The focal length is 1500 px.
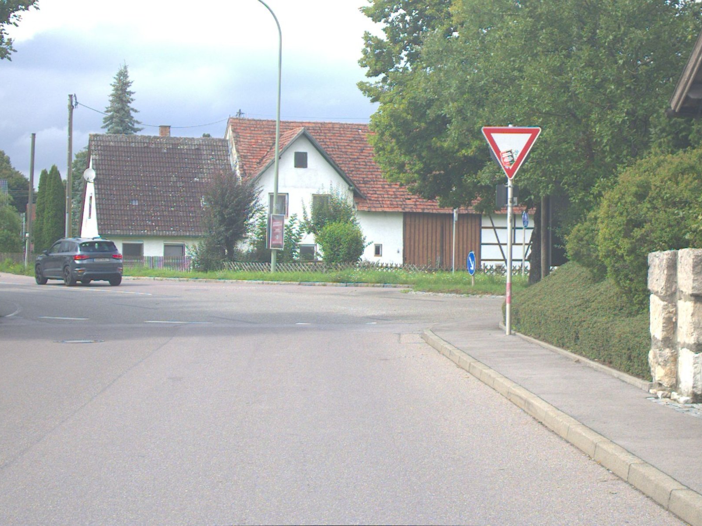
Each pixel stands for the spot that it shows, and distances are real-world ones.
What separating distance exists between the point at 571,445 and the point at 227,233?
50.7m

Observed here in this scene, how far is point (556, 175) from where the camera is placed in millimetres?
22720

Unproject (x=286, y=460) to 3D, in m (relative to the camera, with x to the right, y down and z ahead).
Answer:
(-0.46, 1.39, 10.65)

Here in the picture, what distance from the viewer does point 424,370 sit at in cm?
1794

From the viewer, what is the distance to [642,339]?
14.4 m

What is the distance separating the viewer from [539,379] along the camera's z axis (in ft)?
50.2

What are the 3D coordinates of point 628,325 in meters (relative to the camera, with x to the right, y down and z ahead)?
(2.91, 0.65, 15.81)

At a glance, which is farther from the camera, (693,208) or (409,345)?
(409,345)

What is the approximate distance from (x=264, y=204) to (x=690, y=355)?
49.8m

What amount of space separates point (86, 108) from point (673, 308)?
2308 inches

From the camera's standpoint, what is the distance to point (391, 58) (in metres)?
40.0

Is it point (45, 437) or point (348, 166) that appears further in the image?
point (348, 166)

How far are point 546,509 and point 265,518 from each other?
1.59 m

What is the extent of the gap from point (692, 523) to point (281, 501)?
237 cm

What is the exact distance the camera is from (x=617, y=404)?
42.5 ft

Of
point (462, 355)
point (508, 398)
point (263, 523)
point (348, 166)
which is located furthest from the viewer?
point (348, 166)

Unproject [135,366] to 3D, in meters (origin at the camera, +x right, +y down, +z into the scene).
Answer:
(-2.66, 1.27, 18.53)

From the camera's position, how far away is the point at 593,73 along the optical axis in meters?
20.9

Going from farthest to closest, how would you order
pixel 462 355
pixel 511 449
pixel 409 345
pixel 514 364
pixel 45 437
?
pixel 409 345, pixel 462 355, pixel 514 364, pixel 45 437, pixel 511 449

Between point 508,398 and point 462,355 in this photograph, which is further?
point 462,355

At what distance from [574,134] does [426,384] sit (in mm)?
7245

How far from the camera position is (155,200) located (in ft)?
249

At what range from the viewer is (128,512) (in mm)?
8537
